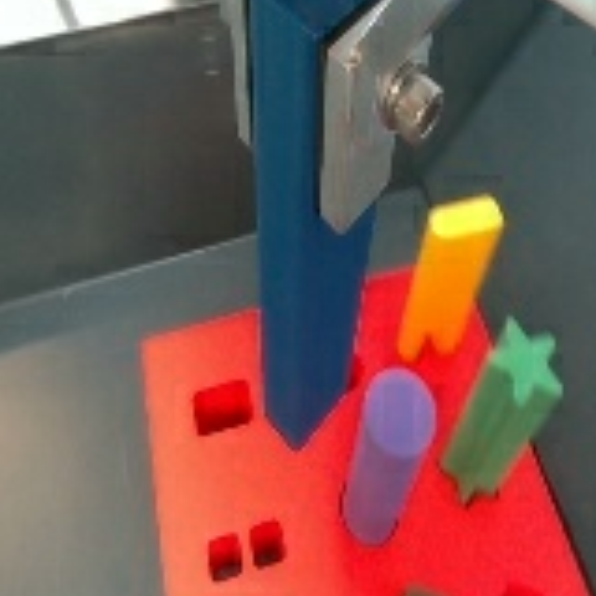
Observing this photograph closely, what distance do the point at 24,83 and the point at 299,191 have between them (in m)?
0.31

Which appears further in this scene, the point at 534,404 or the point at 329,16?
the point at 534,404

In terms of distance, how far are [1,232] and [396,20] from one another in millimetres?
392

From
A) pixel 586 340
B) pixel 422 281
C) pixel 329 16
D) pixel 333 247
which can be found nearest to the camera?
pixel 329 16

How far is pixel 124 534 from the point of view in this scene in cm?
38.6

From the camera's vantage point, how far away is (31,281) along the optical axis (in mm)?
450

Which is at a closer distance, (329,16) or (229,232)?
(329,16)

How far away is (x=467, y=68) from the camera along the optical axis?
47.2 cm

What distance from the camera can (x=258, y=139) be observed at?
0.14m

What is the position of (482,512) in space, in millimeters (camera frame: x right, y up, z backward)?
(110, -95, -352)

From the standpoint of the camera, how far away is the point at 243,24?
0.13 meters

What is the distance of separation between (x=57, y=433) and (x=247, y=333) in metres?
0.15

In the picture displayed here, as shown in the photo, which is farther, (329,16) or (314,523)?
(314,523)

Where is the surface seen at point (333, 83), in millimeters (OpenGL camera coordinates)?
(7, 33, -118)

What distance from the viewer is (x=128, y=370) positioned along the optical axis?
17.11 inches

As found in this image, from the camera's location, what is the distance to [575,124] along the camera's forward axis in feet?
1.40

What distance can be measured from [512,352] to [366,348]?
4.99 inches

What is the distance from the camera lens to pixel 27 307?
17.80 inches

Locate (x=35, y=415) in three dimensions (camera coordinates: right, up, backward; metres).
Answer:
(-0.189, -0.063, -0.416)

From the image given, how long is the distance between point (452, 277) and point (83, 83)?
0.26 m

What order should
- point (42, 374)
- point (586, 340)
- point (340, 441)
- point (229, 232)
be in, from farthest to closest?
point (229, 232) → point (42, 374) → point (586, 340) → point (340, 441)

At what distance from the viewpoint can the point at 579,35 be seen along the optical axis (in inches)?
17.01

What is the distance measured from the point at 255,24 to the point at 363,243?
2.72 inches
